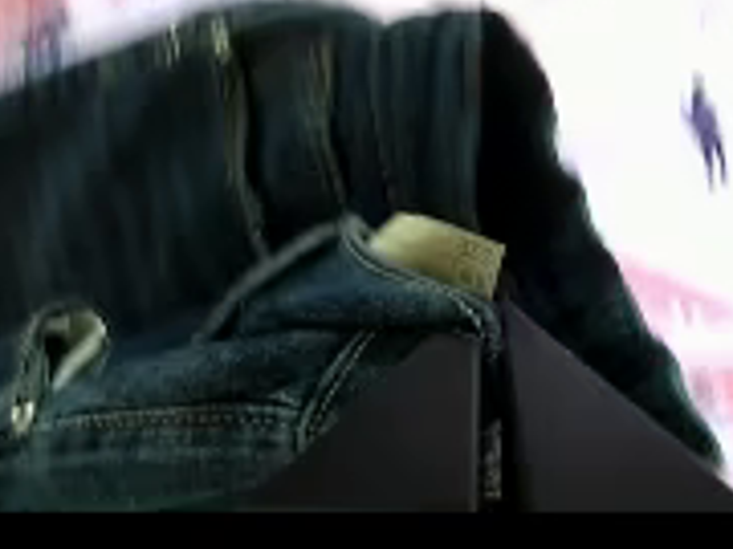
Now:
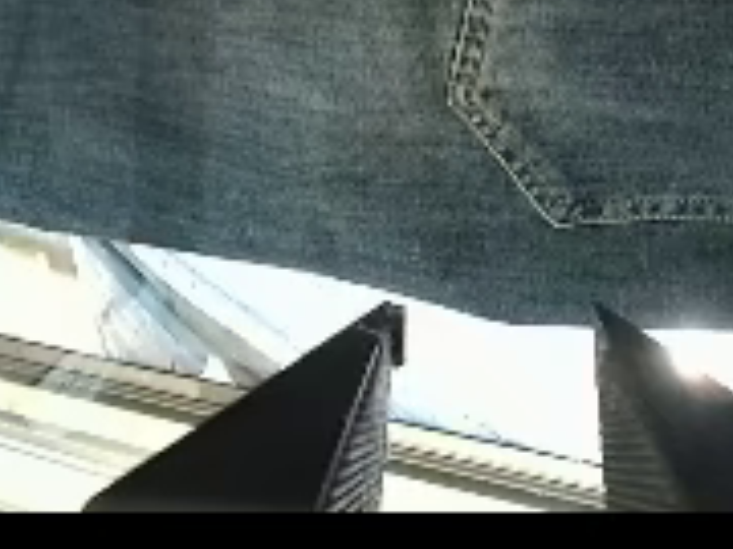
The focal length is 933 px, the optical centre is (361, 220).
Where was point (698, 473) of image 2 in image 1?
on the gripper
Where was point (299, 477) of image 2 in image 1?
on the gripper
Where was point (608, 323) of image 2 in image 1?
on the gripper
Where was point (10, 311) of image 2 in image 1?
out of view
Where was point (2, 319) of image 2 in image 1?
out of view
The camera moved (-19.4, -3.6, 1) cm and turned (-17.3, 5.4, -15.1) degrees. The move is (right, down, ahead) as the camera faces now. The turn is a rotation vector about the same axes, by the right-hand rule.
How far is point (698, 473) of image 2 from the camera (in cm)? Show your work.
In image 1: it moves with the camera, so can't triangulate
Depth ≈ 10.7 cm
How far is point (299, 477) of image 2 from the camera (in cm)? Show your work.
In image 1: it moves with the camera, so can't triangulate
Depth ≈ 10.8 cm
